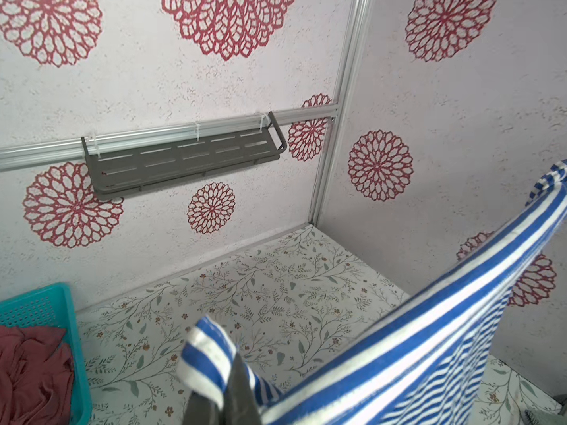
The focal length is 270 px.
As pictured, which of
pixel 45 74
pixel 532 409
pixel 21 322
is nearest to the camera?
pixel 45 74

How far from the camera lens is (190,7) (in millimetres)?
522

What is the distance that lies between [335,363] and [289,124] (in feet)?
2.639

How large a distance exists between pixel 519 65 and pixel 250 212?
68.7 centimetres

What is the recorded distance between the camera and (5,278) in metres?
0.478

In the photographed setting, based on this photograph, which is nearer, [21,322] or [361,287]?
[21,322]

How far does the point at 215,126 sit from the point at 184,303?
1.474 ft

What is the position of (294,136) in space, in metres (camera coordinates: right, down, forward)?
(0.025, -0.227, 0.887)

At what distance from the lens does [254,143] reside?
28.17 inches

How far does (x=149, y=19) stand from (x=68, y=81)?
0.191 meters

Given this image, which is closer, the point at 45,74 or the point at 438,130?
the point at 45,74

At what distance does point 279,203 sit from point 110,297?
0.616m

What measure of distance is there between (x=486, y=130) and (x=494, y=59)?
0.136 meters

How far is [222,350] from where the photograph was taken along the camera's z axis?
0.252ft

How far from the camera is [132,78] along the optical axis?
0.499 meters

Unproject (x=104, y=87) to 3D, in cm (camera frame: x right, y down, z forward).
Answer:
(-35.3, -23.2, 47.1)

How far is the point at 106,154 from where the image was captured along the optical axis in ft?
1.621

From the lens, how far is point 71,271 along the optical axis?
1.880ft

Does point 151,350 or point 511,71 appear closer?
point 151,350

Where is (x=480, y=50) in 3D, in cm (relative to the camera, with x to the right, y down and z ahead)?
(41.2, -32.8, 69.1)

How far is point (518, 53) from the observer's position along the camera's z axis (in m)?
0.652

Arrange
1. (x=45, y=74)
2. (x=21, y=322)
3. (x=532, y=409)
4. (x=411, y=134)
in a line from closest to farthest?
(x=45, y=74) < (x=21, y=322) < (x=532, y=409) < (x=411, y=134)

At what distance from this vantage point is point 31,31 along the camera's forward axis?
366 mm
